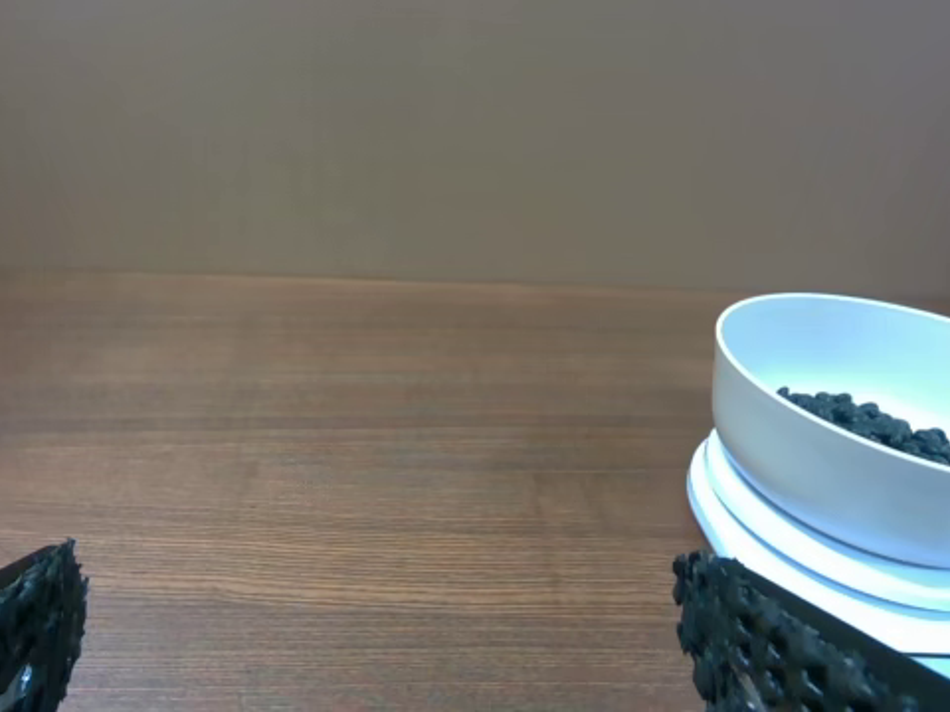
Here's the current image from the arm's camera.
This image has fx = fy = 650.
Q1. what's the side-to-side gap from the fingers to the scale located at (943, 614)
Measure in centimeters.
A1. Should be 23.1cm right.

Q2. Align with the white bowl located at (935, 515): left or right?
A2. I'd say right.

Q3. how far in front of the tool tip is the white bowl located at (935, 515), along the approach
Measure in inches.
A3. 4.7in.

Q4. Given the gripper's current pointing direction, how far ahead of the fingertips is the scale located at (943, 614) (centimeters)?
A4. 12.4cm in the pointing direction.

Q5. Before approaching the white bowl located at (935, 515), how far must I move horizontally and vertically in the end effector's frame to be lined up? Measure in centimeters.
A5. It's 20.4cm right and 8.7cm down in the gripper's frame.

